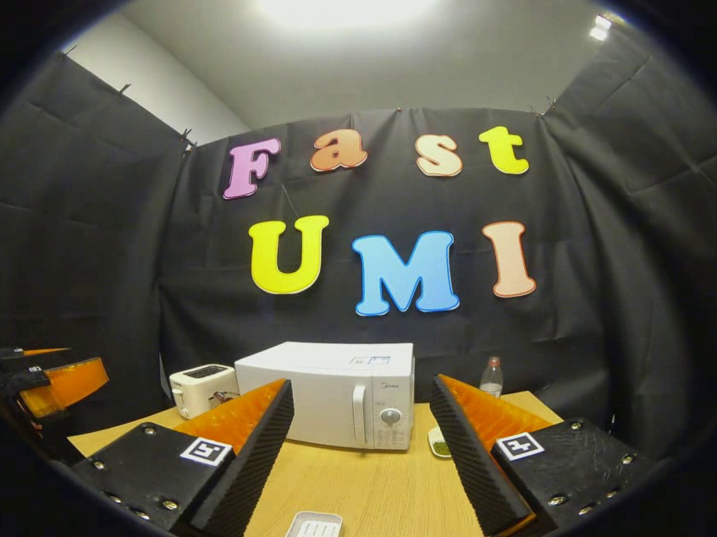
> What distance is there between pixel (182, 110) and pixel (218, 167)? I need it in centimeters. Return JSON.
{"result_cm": 108}
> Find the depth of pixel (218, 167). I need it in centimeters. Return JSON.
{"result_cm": 111}
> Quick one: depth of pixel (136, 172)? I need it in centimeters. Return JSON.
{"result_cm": 86}
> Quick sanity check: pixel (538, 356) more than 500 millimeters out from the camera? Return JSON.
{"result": true}
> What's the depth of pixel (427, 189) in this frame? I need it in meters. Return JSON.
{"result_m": 0.96}
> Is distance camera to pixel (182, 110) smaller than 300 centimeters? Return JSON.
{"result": true}
